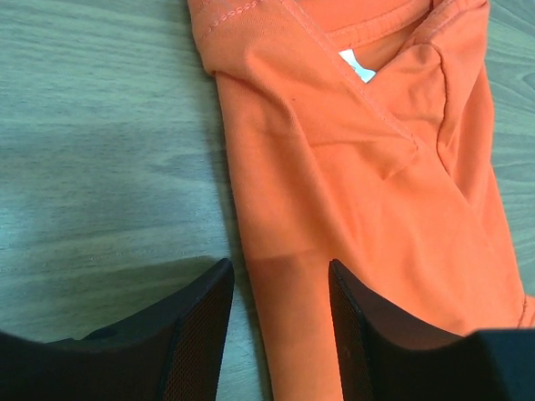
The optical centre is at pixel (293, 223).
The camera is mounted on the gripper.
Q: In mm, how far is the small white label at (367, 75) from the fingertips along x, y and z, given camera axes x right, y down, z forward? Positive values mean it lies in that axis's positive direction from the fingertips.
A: (43, -91, 28)
